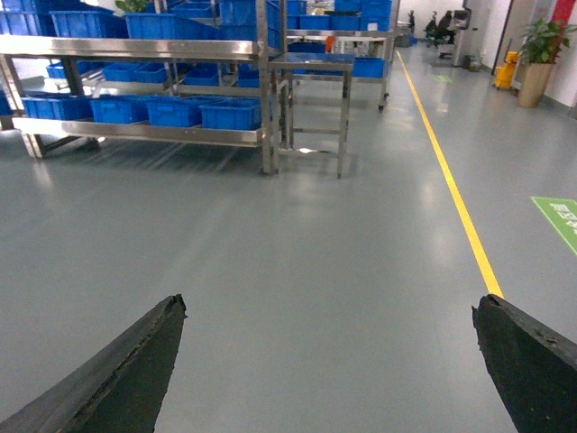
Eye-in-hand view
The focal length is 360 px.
proximity winner the surface at column 63, row 21 vs the surface at column 166, row 317	The surface at column 166, row 317
the surface at column 172, row 317 depth value	9.1 cm
the surface at column 112, row 41 distance from lens	224.1 cm
the surface at column 63, row 21 ↔ the surface at column 166, row 317 distance	293.1 cm
greater camera distance (the surface at column 57, row 400, the surface at column 510, row 334)	The surface at column 510, row 334
